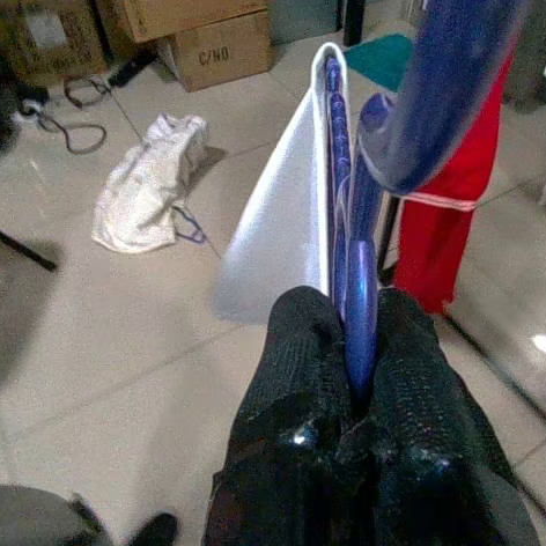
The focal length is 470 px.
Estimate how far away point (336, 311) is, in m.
0.083
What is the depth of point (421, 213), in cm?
71.8
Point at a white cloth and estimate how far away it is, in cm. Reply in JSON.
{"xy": [132, 222], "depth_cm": 119.6}
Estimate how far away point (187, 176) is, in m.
1.284
